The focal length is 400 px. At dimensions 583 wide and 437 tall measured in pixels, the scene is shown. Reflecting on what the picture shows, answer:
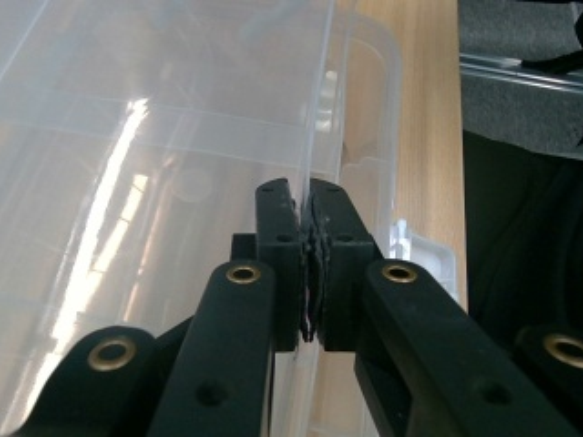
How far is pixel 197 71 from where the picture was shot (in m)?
0.249

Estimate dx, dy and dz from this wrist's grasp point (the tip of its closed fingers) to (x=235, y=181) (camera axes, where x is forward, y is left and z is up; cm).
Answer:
(11.2, 3.5, 2.9)

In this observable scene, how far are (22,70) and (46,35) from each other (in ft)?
0.088

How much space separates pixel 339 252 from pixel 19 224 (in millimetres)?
200

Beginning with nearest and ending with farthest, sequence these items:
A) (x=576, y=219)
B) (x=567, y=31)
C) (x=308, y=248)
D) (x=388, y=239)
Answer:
(x=308, y=248)
(x=388, y=239)
(x=576, y=219)
(x=567, y=31)

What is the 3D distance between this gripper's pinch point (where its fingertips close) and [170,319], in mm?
121

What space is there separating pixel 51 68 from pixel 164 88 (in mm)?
70

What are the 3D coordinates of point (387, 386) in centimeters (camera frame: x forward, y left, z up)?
(7.1, -1.7, -3.0)

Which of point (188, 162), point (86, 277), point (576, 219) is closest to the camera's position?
point (86, 277)

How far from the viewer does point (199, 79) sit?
248 mm

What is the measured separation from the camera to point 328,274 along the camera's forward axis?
0.084 meters

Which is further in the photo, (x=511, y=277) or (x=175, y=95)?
(x=511, y=277)

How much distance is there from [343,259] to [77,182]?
19.2 cm

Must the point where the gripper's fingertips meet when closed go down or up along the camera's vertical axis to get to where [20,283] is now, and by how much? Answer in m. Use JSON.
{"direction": "down", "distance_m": 0.026}

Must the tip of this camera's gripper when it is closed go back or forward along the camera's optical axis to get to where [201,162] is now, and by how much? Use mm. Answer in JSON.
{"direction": "forward", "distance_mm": 117}

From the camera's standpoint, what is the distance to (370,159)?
20.6cm

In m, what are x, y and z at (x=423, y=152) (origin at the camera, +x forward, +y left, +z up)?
(0.323, -0.105, 0.053)

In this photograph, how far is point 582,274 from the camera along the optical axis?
0.288 m

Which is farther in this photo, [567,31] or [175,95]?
[567,31]

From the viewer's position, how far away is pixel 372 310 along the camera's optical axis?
0.238ft

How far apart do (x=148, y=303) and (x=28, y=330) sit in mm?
59

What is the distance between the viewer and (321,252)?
88mm

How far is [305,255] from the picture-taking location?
92 millimetres

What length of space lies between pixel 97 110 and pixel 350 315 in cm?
21.7

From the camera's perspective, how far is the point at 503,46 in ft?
4.190

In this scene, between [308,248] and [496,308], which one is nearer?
[308,248]

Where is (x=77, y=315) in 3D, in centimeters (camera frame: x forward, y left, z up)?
(19.6, 11.0, -5.0)
